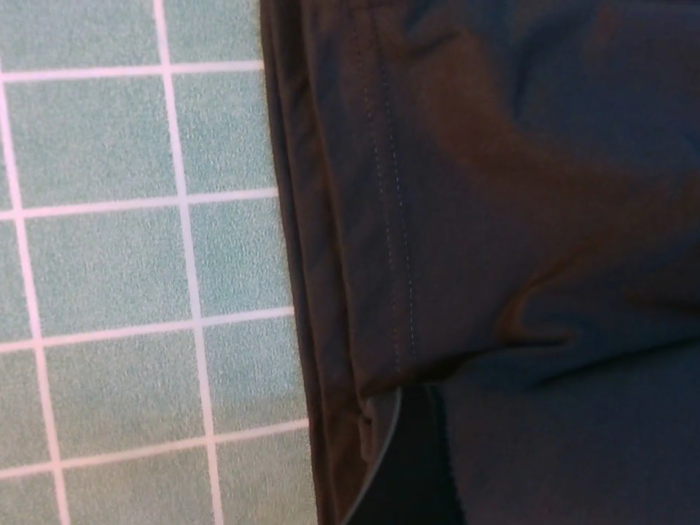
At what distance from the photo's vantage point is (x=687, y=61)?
0.229 m

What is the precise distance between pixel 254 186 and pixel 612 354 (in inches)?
5.47

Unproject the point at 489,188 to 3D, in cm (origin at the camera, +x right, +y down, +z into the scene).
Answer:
(4.7, -2.5, 22.2)

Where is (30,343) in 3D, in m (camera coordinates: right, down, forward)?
(-0.097, 0.025, 0.201)

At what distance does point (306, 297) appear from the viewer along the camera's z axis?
0.214 meters

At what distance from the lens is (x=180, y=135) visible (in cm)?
20.4

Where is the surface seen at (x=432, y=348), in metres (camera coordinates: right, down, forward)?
(0.028, 0.029, 0.221)

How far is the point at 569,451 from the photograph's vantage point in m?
0.235

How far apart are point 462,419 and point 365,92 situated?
0.115 m

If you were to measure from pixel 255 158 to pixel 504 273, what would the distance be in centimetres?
9.2

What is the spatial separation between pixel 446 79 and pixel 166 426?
0.471 feet

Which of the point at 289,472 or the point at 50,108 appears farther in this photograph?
the point at 289,472

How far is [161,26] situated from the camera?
0.199 metres

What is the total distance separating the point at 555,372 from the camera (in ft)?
0.759

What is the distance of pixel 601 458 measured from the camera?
23.7 cm

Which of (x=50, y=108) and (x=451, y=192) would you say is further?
(x=451, y=192)

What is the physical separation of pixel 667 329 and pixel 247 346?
0.492 ft

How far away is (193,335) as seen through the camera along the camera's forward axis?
0.693 feet

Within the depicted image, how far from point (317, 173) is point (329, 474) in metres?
0.101

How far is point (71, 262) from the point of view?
20.1 cm
